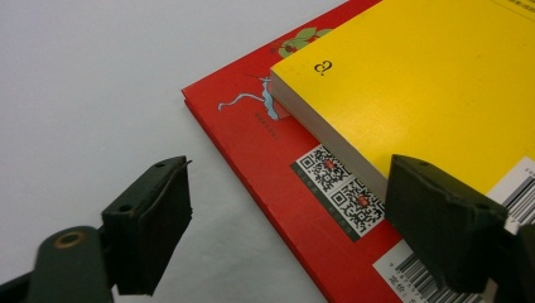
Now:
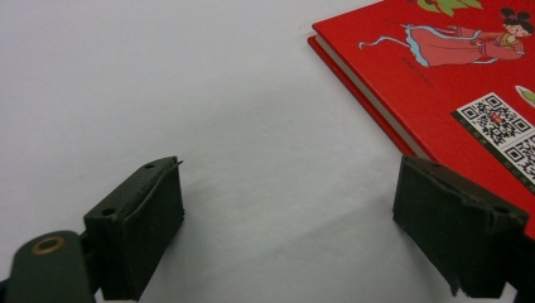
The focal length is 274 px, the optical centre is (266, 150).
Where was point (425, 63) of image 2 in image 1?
[275, 116]
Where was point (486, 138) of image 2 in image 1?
[317, 186]
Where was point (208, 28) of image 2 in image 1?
[97, 103]
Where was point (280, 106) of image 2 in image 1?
hidden
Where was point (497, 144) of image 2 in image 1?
[326, 190]
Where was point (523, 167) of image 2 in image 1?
[344, 210]
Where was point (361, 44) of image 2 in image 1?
[221, 105]
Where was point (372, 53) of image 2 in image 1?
[230, 113]
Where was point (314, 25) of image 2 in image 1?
[183, 91]
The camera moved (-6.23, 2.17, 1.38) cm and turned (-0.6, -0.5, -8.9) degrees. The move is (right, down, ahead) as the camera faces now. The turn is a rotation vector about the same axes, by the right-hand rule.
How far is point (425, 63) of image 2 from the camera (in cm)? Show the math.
Same point in image 1: (275, 116)
Lens distortion: small
With the camera's turn undone = (275, 116) rotated by (0.6, 0.5, 8.9) degrees = (283, 115)
Parallax in x = 283 - 425 = -142 px
Pixels from centre = 283 - 266 = 17 px
Depth = (focal length × move right - pixels from centre × move ahead) / parallax = (274 × (-6.23) - 17 × 1.38) / (-142) = (-1707.02 - 23.46) / (-142) = -1730.48 / (-142) = 12.2 cm
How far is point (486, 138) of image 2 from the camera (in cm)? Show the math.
Same point in image 1: (317, 186)
Lens distortion: small
With the camera's turn undone = (317, 186) rotated by (0.6, 0.5, 8.9) degrees = (313, 191)
Parallax in x = 313 - 486 = -173 px
Pixels from centre = 313 - 266 = 47 px
Depth = (focal length × move right - pixels from centre × move ahead) / parallax = (274 × (-6.23) - 47 × 1.38) / (-173) = (-1707.02 - 64.86) / (-173) = -1771.88 / (-173) = 10.2 cm
